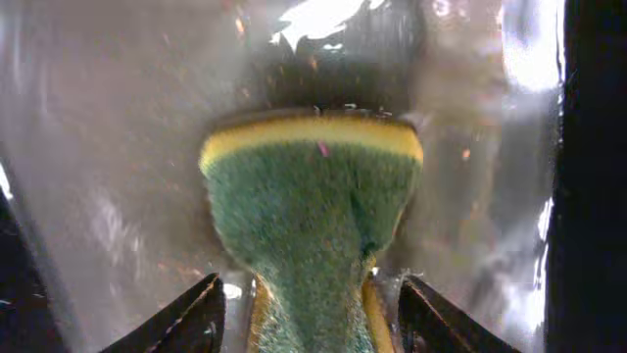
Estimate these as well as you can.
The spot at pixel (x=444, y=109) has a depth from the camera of 9.4 cm.
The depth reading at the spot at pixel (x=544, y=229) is 10.3 cm.
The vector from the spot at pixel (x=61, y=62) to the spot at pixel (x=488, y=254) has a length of 14.6 cm.
